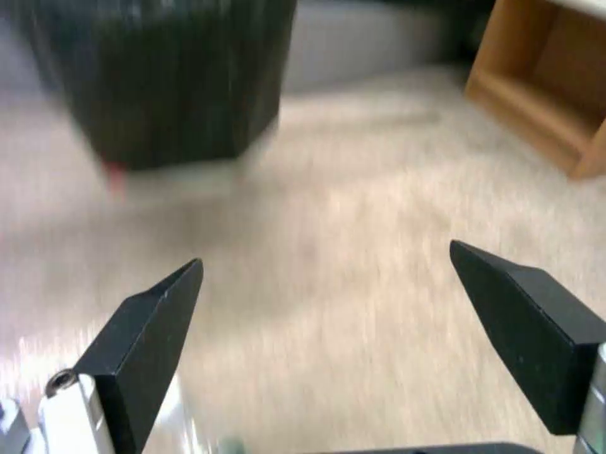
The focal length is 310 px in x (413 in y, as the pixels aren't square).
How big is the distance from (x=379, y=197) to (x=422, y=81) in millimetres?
634

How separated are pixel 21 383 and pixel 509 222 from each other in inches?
32.56

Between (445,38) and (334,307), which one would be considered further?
(445,38)

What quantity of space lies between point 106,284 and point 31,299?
88 millimetres

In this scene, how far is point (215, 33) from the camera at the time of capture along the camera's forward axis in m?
0.244

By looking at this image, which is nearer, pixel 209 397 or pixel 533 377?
pixel 533 377

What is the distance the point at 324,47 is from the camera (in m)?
0.847

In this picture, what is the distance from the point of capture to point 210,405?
1.169ft

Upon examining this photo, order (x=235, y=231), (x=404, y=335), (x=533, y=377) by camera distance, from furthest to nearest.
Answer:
(x=235, y=231)
(x=404, y=335)
(x=533, y=377)

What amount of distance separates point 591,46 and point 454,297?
0.925 m

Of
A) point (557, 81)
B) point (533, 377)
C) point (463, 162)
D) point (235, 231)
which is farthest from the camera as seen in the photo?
point (557, 81)

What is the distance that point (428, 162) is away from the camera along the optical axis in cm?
76.5

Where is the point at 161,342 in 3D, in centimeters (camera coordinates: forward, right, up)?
(9.1, -4.2, -2.6)

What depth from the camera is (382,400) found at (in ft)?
1.272

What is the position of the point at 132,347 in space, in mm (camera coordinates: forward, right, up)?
(77, -43, -23)

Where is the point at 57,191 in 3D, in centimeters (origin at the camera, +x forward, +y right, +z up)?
(54.2, -43.4, 4.4)

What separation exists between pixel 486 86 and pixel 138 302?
115.6 centimetres

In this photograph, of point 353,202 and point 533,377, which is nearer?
point 533,377

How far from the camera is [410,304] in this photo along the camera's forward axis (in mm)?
487

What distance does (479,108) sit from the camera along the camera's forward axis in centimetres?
101.9

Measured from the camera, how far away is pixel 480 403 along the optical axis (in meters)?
0.402

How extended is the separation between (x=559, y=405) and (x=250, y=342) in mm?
370

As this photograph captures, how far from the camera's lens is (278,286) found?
473 mm
